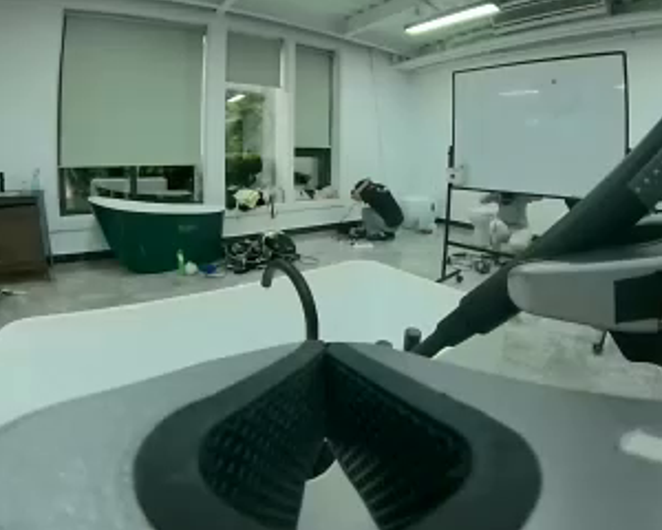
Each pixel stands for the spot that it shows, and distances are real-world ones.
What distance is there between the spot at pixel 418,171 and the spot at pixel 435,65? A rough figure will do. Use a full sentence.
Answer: The straight-line distance between the spot at pixel 418,171 and the spot at pixel 435,65 is 5 ft.
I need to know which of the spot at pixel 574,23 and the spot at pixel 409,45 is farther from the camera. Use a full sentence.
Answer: Comparing the spot at pixel 409,45 and the spot at pixel 574,23, the more distant object is the spot at pixel 409,45.
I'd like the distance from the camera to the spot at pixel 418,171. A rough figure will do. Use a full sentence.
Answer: The spot at pixel 418,171 sits 16 ft from the camera.
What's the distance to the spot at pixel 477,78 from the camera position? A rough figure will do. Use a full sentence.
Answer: The spot at pixel 477,78 has a depth from the camera of 6 ft.
